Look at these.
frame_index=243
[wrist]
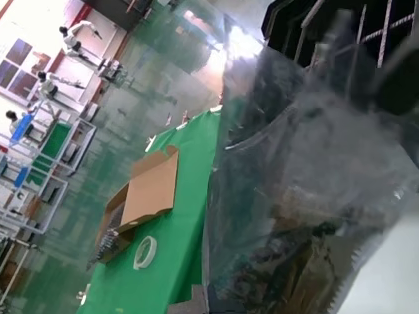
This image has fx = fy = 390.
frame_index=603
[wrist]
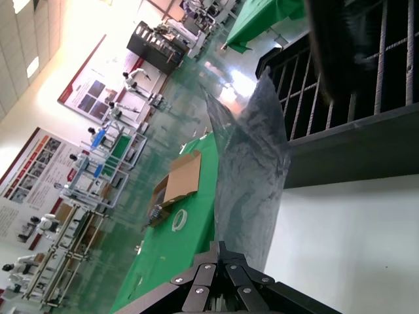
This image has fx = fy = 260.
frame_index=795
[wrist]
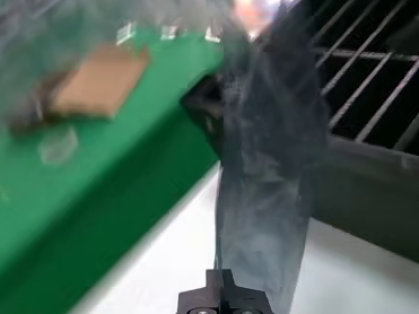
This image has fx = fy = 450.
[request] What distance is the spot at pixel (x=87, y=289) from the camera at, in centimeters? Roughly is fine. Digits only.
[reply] 89
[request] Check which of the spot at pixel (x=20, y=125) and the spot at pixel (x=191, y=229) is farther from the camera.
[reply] spot at pixel (x=20, y=125)
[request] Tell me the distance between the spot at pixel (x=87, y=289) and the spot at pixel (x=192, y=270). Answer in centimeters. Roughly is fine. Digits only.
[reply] 41
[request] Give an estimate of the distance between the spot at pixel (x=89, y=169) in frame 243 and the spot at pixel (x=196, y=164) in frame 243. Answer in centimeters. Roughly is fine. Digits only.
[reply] 522
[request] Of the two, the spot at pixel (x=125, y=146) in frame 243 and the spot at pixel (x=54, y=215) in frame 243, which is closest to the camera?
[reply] spot at pixel (x=125, y=146) in frame 243
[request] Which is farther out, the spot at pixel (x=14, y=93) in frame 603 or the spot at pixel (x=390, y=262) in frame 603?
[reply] spot at pixel (x=14, y=93) in frame 603
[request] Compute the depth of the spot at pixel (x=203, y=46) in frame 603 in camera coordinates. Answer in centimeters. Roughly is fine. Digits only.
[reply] 653
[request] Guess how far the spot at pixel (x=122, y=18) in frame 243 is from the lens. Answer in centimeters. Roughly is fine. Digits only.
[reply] 755
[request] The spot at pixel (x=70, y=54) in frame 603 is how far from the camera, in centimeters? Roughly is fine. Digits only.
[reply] 717
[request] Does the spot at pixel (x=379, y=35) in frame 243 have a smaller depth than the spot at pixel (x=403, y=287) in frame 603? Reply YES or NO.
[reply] NO.
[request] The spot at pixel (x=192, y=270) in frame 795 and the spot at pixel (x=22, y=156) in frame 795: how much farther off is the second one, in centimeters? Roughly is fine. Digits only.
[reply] 54
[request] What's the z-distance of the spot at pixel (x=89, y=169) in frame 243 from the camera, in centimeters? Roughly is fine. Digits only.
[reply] 597
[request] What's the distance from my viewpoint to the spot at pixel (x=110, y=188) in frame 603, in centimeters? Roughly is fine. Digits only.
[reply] 659
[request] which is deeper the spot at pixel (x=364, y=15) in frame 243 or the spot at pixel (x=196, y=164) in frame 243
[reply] spot at pixel (x=196, y=164) in frame 243
